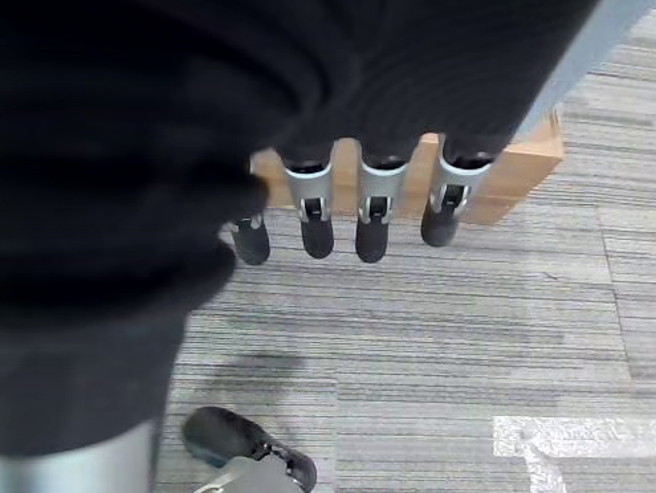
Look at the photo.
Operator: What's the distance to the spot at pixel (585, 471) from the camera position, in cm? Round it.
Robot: Around 60 centimeters
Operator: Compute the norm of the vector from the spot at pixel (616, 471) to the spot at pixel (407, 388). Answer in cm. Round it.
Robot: Around 34 centimeters
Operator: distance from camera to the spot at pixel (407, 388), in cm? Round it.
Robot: Around 61 centimeters
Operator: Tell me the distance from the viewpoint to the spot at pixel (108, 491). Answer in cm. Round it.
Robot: Around 7 centimeters
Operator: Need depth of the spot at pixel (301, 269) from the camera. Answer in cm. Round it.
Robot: Around 65 centimeters
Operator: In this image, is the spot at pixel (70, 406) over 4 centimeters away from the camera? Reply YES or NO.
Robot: YES
